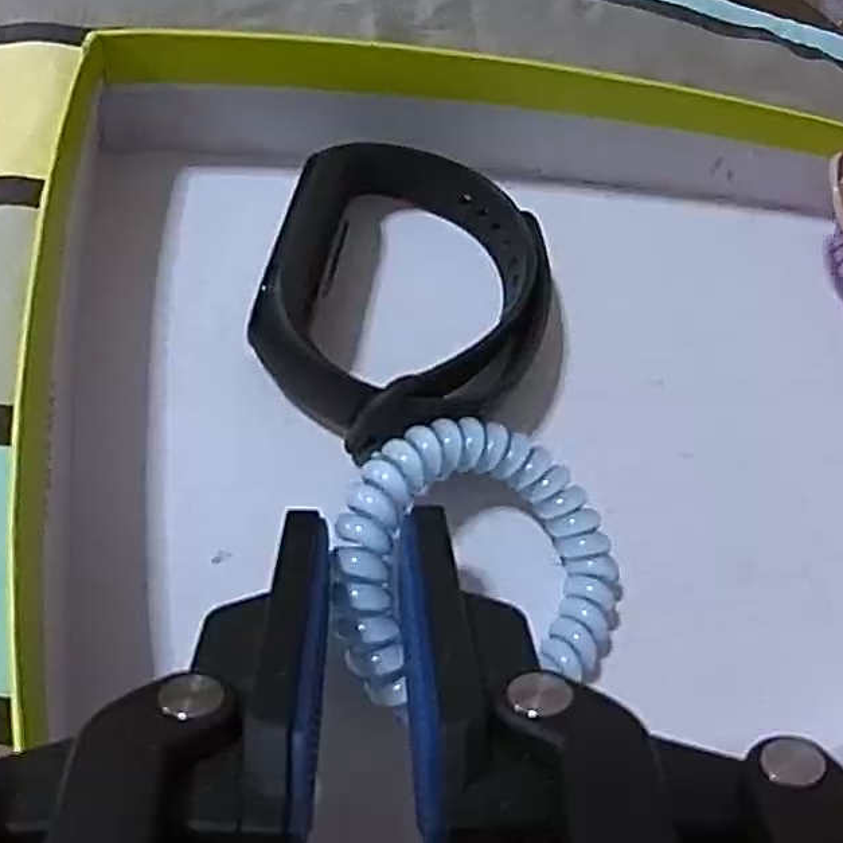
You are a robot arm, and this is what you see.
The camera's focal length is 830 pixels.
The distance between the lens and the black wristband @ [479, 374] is 145 mm.
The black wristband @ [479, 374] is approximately 51 mm in width.
